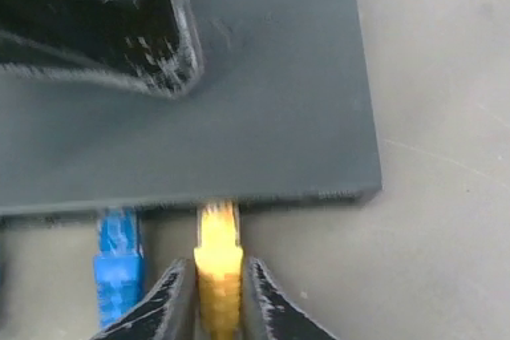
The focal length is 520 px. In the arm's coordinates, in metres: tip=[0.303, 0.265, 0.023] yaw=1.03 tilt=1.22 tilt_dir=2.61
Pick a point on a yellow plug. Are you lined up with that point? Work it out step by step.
Yellow plug: at (219, 255)
Where the gripper would land if lowered vertically: (219, 270)
Gap right in the picture ≈ 0.000 m
Gap up in the picture ≈ 0.001 m
Picture right, in the arm's axes = (cos(yaw), sin(yaw)) = (cos(1.03), sin(1.03)) = (0.515, 0.857)
Picture up, in the arm's axes = (-sin(yaw), cos(yaw)) = (-0.857, 0.515)
Move = gap right · picture right + gap up · picture up = 0.000 · (0.515, 0.857) + 0.001 · (-0.857, 0.515) = (-0.001, 0.001) m
Goal = tip + move = (0.303, 0.265) + (-0.001, 0.001) = (0.302, 0.266) m
Distance to move = √((-0.001)² + 0.001²) = 0.001 m
Lined up (within 0.02 m)? 0.001 < 0.02, so yes
